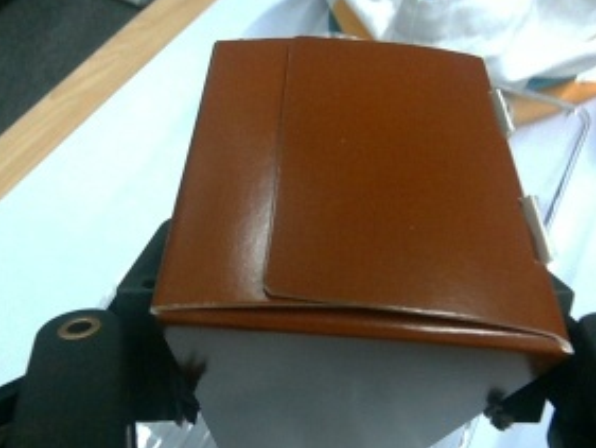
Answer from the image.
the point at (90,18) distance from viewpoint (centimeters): 149.9
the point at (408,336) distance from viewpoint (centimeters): 6.3
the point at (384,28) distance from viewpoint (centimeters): 27.5
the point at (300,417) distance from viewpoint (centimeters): 9.0
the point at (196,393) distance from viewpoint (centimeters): 8.3
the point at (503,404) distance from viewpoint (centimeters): 8.4
